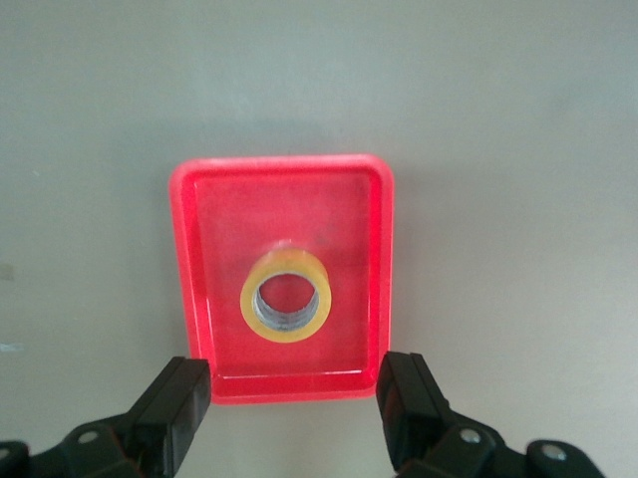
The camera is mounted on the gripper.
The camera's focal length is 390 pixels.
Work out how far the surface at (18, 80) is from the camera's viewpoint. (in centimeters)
43.8 centimeters.
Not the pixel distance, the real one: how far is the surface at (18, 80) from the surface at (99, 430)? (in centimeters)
49.4 centimeters.
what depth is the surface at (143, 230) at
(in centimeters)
49.0 centimeters.
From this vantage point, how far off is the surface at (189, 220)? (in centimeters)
47.4 centimeters.
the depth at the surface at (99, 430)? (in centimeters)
11.1 centimeters.
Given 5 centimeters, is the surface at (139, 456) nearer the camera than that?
No.
